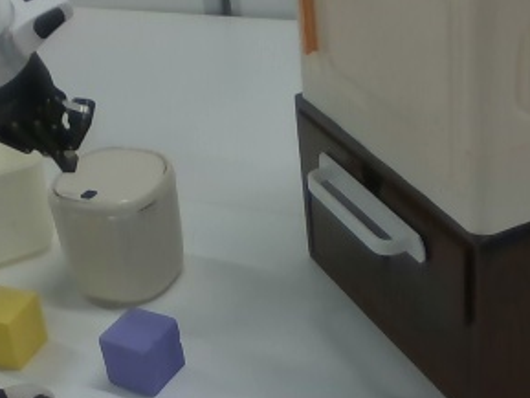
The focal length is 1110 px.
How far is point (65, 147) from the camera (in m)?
1.146
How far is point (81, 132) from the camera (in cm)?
110.9
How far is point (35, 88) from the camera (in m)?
1.049
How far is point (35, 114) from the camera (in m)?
1.091
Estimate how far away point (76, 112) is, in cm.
109.3
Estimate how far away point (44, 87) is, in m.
1.060
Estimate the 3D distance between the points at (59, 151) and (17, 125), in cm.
6.0
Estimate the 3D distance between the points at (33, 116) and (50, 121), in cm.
1.8
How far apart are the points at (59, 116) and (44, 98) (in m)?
0.034
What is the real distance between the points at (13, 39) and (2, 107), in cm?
7.8
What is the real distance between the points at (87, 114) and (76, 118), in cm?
1.6
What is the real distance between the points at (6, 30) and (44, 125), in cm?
13.3
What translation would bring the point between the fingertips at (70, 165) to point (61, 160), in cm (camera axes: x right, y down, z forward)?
-0.7, -0.4, -2.6
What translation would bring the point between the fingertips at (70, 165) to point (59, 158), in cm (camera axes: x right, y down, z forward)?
-0.8, -0.5, -2.9
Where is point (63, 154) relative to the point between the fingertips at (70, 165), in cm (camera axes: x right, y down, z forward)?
-0.4, -0.9, -3.1
